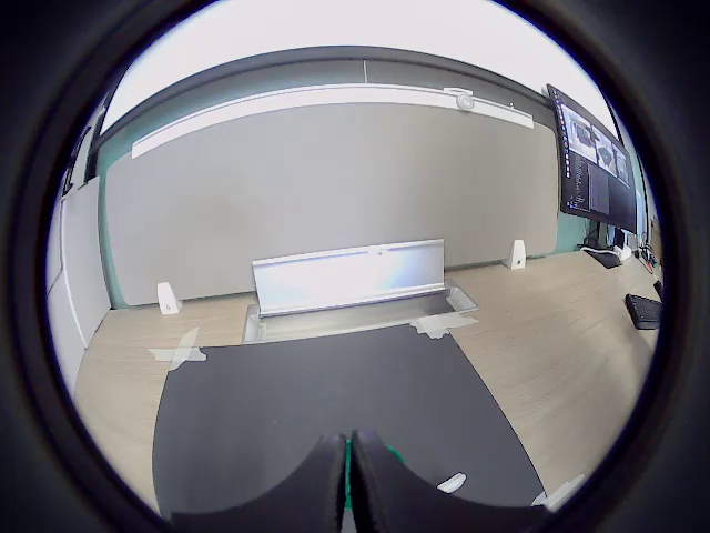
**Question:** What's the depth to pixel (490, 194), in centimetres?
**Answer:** Approx. 49.7 cm.

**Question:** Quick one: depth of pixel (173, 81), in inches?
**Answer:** Approx. 11.1 in.

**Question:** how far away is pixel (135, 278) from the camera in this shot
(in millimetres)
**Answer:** Approx. 435 mm.

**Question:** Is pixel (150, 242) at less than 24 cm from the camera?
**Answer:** No.

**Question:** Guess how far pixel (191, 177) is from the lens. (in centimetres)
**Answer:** Approx. 39.0 cm.

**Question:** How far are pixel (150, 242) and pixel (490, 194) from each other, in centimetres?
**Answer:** Approx. 61.1 cm.

